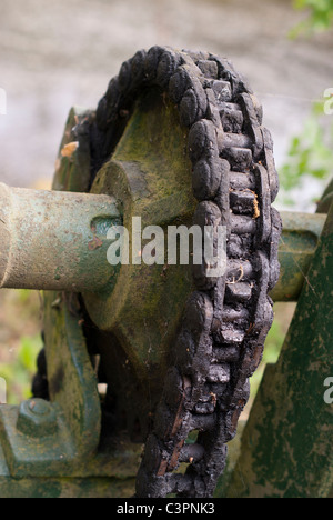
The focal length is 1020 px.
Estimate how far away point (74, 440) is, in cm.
101.9
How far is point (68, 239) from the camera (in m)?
0.933
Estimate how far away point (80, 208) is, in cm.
94.8
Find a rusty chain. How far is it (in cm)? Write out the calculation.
Pixel: (213, 300)
Edges: (203, 53), (210, 493)
Apparent size = sqrt((210 - 203)^2 + (493 - 53)^2) = 440 px
Actual size ≈ 37.0 cm
Distance from the camera = focal length * actual size / apparent size = 1020 * 37.0 / 440 = 85.8 cm
